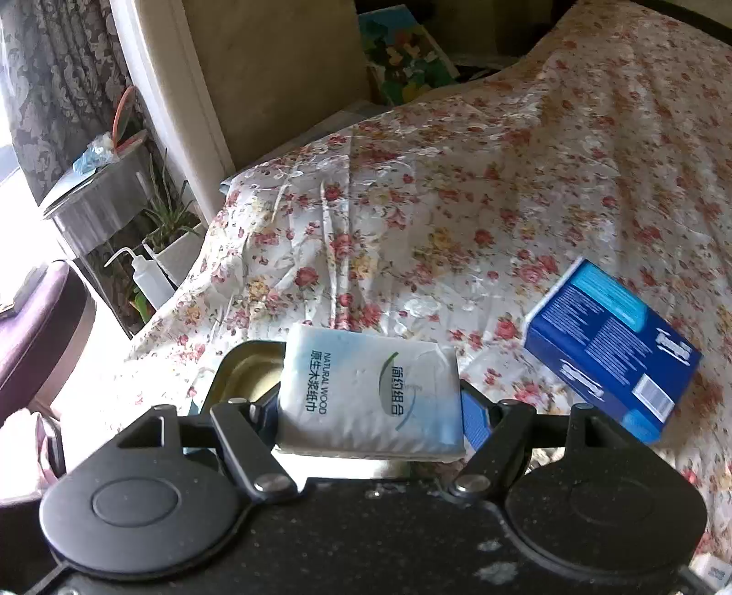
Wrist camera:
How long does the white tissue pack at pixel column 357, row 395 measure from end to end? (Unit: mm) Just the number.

64

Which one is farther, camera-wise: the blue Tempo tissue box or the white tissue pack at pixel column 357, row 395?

blue Tempo tissue box

